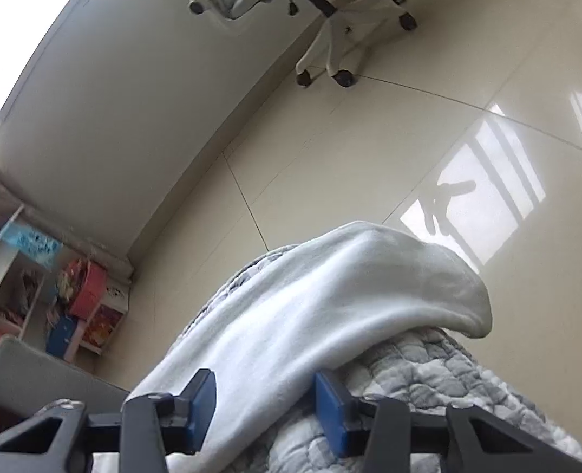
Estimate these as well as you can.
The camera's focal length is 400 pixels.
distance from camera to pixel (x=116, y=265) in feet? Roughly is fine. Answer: 6 feet
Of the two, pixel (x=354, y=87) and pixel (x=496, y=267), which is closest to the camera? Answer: pixel (x=496, y=267)
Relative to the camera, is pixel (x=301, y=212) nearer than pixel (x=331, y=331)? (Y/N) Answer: N
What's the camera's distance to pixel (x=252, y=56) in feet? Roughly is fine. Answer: 6 feet
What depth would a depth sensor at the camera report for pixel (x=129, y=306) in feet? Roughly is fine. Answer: 6 feet
